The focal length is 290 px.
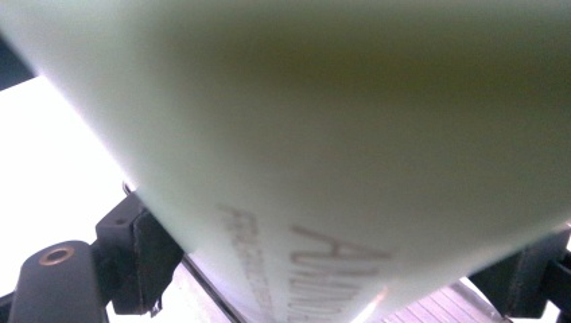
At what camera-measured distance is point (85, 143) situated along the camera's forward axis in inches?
11.57

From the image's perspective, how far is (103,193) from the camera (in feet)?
0.86

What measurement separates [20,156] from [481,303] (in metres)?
0.43

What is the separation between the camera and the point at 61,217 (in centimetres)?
24.8

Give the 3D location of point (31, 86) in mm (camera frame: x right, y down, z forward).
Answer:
(-292, -86, 335)

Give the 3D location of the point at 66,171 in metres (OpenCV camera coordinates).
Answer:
(-0.205, 0.010, 0.273)

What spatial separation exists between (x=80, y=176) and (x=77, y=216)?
0.04m

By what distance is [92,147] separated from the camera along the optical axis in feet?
0.96

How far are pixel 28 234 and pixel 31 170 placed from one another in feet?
0.23

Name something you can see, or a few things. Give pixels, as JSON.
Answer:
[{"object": "green bottle", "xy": [350, 135]}]

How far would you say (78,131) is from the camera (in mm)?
302

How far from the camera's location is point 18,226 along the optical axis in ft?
0.79

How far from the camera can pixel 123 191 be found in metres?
0.27

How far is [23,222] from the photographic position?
0.24 m
